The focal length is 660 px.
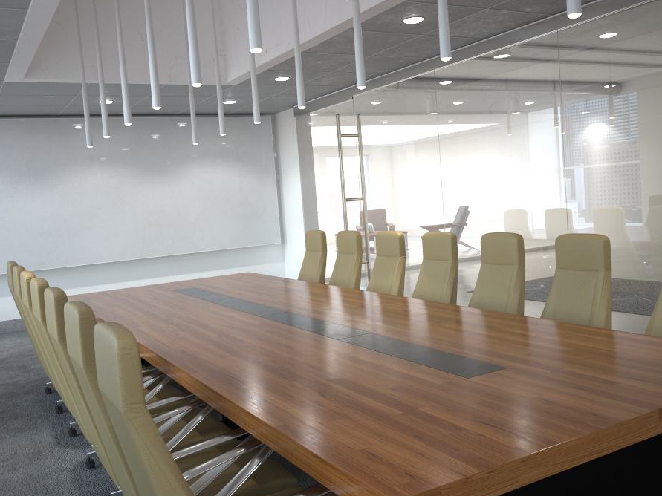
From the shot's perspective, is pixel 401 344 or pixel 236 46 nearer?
pixel 401 344

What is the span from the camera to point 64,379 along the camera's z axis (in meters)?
4.30

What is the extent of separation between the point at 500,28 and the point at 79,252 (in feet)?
24.8

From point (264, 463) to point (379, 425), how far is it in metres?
1.05

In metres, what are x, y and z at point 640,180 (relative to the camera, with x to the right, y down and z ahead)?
(2.90, -0.64, 6.25)

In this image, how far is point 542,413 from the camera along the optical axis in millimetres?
2623

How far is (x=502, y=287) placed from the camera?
5.39 meters

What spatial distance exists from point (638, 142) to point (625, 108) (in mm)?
361

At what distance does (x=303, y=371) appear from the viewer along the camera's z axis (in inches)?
138

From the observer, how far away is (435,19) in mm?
6633

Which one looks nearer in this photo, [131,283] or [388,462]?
[388,462]

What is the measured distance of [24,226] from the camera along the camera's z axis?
10.6 metres

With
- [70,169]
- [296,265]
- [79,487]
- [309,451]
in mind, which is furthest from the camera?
[296,265]

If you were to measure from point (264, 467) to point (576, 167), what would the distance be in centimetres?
492

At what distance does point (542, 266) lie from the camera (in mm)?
7381

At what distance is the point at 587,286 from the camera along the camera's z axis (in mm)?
4695

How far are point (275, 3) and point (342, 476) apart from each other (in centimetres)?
650

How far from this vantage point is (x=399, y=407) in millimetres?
2815

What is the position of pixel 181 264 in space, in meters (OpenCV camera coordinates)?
(-2.75, 0.31, 12.09)

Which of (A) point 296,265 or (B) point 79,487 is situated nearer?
(B) point 79,487

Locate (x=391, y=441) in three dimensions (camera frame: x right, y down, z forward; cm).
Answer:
(22, 71, 244)

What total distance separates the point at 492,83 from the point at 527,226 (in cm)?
172

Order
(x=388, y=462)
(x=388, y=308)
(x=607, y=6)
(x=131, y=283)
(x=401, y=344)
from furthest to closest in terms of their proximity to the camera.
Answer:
(x=131, y=283), (x=607, y=6), (x=388, y=308), (x=401, y=344), (x=388, y=462)
